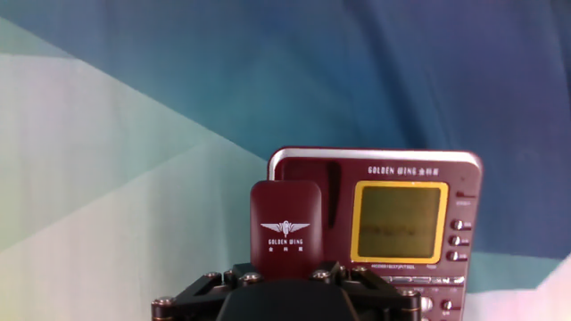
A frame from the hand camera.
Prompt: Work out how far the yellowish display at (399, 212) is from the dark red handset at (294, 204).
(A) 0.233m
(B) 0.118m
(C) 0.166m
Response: C

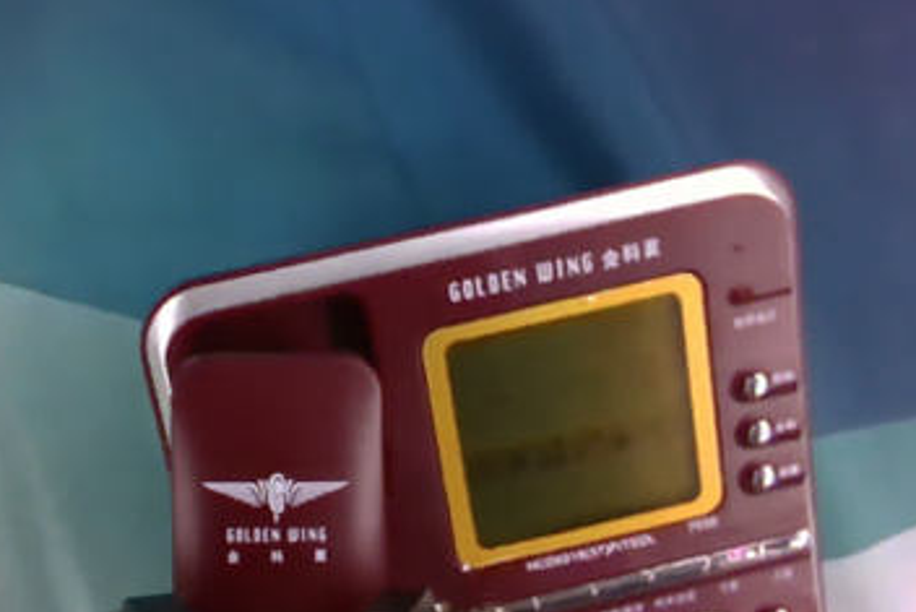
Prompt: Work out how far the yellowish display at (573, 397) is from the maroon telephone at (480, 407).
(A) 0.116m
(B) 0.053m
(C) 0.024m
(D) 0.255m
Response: C

